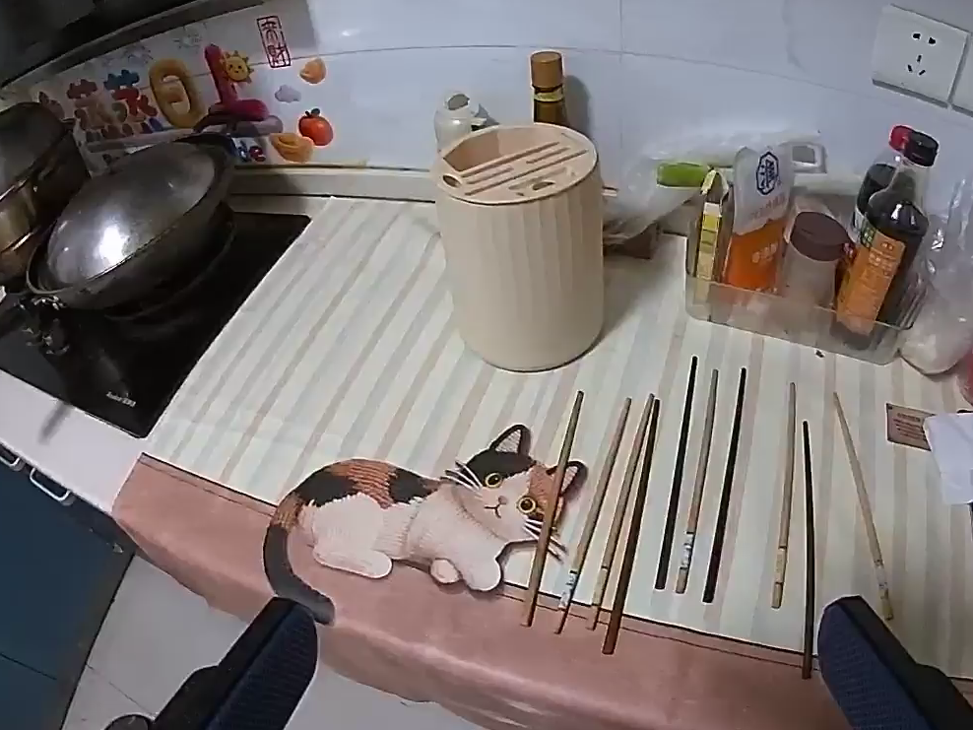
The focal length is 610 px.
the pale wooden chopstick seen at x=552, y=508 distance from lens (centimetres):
51.3
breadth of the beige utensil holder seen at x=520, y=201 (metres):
0.138
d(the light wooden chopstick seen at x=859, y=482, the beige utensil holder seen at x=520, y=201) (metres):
0.387
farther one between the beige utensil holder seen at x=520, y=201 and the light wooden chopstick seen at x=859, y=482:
light wooden chopstick
